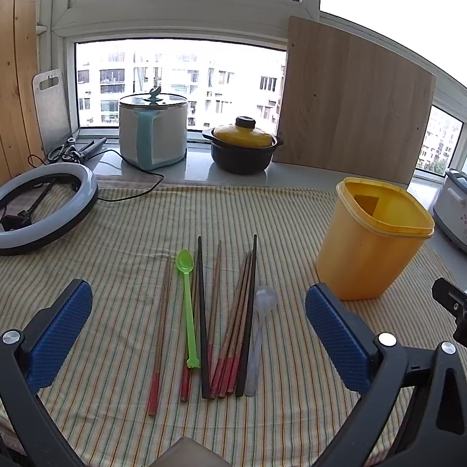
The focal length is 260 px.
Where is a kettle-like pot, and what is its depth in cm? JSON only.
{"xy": [153, 134], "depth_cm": 53.1}
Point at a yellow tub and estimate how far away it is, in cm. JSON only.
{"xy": [372, 239], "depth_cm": 23.6}
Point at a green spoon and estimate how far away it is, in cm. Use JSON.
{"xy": [188, 302], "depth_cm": 29.4}
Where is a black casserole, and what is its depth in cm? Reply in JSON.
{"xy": [244, 146], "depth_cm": 55.6}
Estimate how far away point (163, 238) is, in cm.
39.6
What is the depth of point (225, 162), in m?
0.60
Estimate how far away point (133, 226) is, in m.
0.41
